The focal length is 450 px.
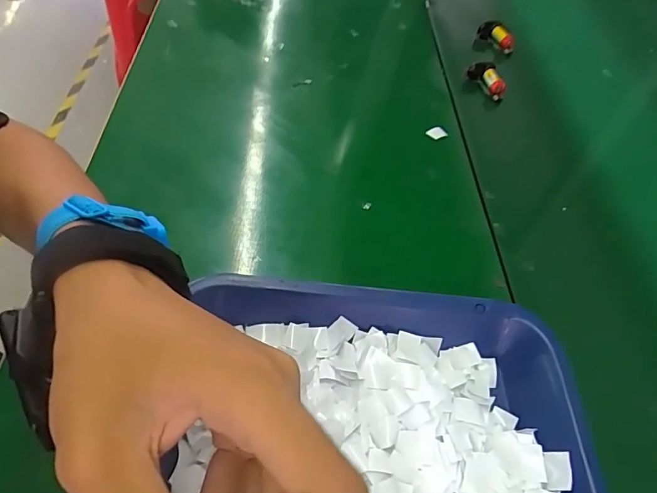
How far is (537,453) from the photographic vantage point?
0.263m

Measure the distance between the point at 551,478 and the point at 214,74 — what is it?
17.19 inches

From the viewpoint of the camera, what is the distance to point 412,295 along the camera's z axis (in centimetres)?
30.0

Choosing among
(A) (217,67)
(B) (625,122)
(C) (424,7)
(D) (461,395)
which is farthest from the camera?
(B) (625,122)

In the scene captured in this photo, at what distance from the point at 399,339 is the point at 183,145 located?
27.6 cm

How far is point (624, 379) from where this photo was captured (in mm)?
1045

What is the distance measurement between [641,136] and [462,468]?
3.032 feet

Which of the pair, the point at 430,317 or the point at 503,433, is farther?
the point at 430,317

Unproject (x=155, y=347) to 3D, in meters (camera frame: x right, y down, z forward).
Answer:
(-0.056, 0.033, 0.145)

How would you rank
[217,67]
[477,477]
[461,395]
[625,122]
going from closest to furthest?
[477,477], [461,395], [217,67], [625,122]

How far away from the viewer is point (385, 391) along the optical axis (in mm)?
274

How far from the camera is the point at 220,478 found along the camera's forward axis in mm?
166

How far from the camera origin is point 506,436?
0.882ft

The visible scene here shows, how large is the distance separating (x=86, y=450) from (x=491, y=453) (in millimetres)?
217

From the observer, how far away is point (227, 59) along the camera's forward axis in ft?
1.530

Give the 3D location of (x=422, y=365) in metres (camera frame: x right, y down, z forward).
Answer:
(0.059, 0.075, 0.285)

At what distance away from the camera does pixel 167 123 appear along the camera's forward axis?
43.8cm

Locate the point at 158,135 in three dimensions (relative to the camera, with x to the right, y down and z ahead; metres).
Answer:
(-0.164, -0.107, 0.436)

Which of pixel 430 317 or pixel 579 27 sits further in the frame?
pixel 579 27

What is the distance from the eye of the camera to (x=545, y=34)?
89.7 centimetres

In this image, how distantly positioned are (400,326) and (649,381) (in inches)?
40.46

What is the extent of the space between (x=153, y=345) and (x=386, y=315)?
17.9 centimetres
